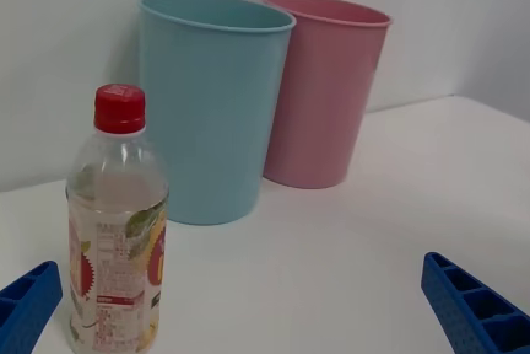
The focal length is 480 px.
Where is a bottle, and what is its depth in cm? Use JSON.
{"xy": [115, 197], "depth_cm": 30.0}
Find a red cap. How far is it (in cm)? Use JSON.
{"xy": [124, 110], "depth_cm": 29.1}
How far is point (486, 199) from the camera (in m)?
0.66
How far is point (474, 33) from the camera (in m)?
1.01
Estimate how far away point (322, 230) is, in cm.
55.2
